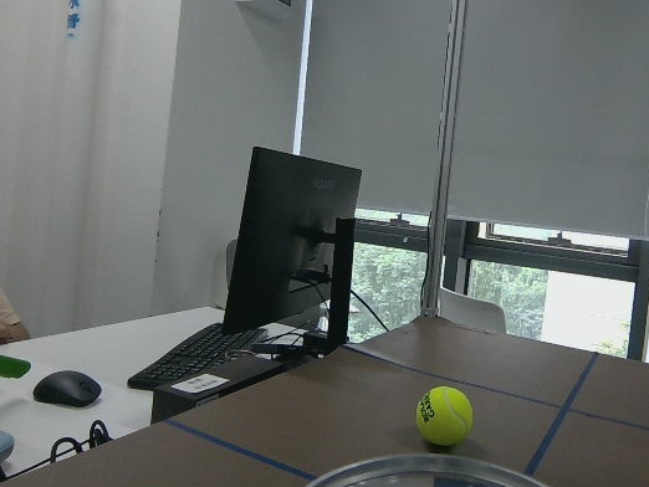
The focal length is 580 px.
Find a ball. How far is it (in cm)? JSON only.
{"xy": [443, 408], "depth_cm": 67.6}
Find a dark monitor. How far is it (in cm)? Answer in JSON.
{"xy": [289, 271], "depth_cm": 109.6}
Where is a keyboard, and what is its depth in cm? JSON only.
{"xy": [205, 348], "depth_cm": 123.5}
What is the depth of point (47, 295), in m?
2.214
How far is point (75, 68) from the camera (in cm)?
218.1
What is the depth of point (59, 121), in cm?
221.1
